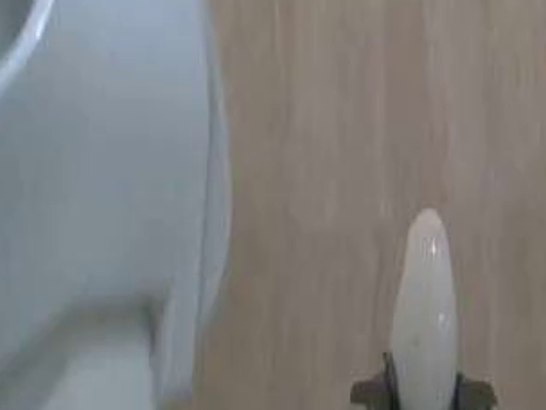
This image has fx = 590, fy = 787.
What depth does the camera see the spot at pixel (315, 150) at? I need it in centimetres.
62.5
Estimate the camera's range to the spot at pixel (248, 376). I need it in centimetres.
65.9
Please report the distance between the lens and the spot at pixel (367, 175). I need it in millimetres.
593
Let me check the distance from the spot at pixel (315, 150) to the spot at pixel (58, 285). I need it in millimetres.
402
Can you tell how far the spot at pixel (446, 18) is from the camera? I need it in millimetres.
553
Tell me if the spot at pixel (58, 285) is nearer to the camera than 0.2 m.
No.
